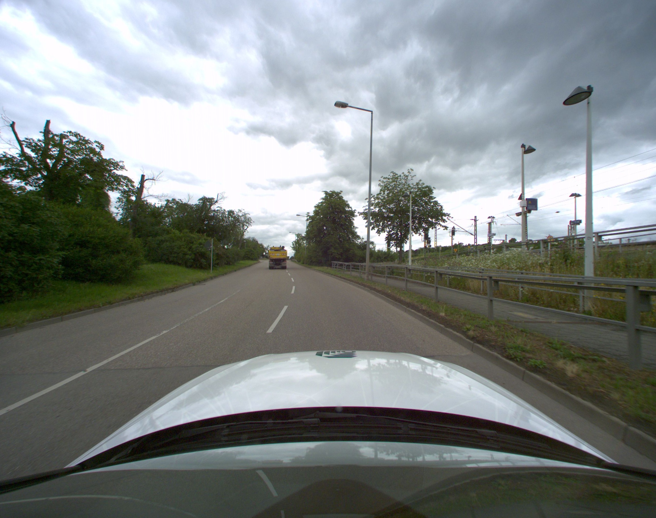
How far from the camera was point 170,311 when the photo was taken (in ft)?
25.5

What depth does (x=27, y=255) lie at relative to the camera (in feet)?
23.2

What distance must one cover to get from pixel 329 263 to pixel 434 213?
19.7 meters

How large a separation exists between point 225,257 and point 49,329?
79.4 feet

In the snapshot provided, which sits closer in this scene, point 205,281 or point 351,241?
point 205,281

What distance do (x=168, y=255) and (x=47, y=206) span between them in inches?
553

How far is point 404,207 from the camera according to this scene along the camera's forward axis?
69.9 ft

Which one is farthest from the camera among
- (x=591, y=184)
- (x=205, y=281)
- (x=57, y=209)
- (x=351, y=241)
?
(x=351, y=241)

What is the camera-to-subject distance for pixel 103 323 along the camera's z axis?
6401 mm

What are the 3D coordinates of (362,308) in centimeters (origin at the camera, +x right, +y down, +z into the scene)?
(93, 158, 773)

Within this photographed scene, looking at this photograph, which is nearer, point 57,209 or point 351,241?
point 57,209

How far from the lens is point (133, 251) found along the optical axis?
12479 mm

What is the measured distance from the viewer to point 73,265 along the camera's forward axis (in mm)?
10085

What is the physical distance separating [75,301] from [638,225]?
17.7 metres

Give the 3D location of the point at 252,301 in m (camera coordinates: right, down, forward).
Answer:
(-2.98, 1.63, 9.18)

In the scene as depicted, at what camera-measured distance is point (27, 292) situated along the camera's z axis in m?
7.03

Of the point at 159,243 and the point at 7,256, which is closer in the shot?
the point at 7,256

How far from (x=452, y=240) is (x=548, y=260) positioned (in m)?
48.0

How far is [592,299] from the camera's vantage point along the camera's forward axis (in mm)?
6355

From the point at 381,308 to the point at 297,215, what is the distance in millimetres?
44892

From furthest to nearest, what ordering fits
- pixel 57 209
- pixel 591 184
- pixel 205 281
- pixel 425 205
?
1. pixel 425 205
2. pixel 205 281
3. pixel 57 209
4. pixel 591 184

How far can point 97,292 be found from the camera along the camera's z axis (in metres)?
8.92

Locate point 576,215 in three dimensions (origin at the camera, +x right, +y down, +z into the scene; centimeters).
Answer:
(2667, -458, 2683)
